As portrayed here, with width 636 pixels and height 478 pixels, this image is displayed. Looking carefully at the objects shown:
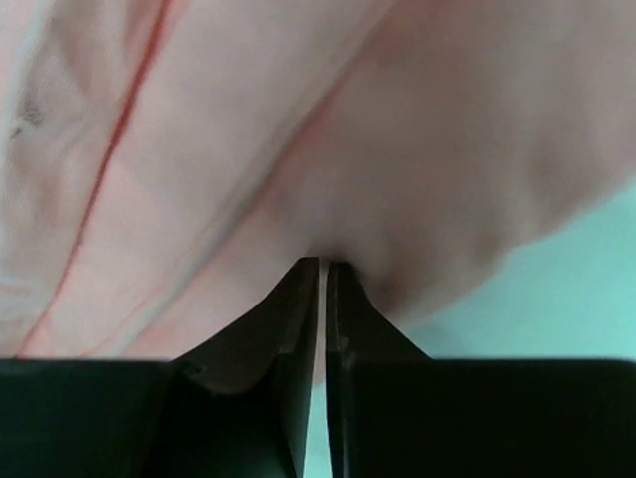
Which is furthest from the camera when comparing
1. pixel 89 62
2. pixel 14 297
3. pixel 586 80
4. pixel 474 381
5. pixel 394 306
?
pixel 14 297

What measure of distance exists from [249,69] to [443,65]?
0.042 m

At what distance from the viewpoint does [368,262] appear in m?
0.140

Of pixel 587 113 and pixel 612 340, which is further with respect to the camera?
pixel 612 340

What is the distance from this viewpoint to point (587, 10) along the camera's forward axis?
0.089m

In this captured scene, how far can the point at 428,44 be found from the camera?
10.2 cm

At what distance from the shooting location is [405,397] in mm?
33

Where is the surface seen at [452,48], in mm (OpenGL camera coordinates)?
(26, 37, -101)

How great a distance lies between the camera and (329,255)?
0.472ft

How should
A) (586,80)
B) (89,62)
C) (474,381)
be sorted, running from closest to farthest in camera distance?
(474,381) → (586,80) → (89,62)

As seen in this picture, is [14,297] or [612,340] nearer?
[612,340]

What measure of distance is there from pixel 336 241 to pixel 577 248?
0.196 ft

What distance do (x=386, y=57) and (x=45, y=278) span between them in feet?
0.473

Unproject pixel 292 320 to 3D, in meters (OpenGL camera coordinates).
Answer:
(-0.005, -0.015, -0.100)

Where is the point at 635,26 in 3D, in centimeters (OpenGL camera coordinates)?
(5.6, 3.7, -8.8)

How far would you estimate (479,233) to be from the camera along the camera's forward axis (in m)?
0.125

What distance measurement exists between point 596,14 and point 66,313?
190mm

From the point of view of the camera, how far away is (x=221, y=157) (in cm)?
13.5

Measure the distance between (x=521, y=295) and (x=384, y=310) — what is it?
0.037m

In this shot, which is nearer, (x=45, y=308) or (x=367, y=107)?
(x=367, y=107)

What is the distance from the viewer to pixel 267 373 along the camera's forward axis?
0.240 ft

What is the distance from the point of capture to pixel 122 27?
0.390 feet

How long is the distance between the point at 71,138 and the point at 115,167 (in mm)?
13
